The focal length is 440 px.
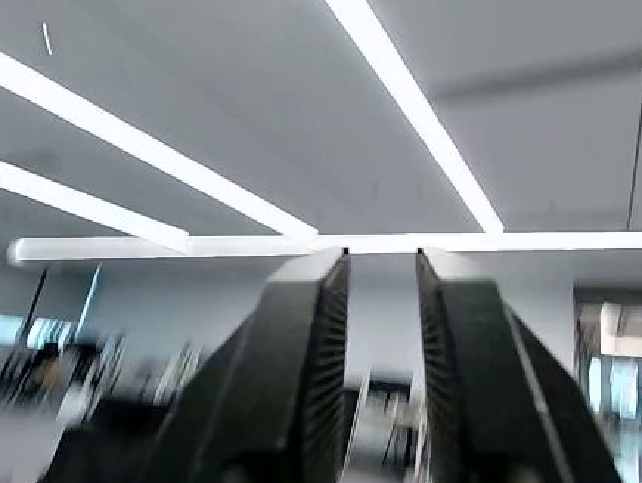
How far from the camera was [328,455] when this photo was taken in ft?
0.23

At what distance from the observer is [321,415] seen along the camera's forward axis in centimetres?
6.6

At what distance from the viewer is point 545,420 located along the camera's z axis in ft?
0.18

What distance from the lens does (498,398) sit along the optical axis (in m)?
0.06

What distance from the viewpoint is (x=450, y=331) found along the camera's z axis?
0.214 ft

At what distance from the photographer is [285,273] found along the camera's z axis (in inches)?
2.97

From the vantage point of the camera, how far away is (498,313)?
0.216 feet

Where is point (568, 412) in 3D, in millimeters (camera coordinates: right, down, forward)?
(33, 23, 56)

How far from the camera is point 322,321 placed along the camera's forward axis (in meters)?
0.07

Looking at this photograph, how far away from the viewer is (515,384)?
0.06m
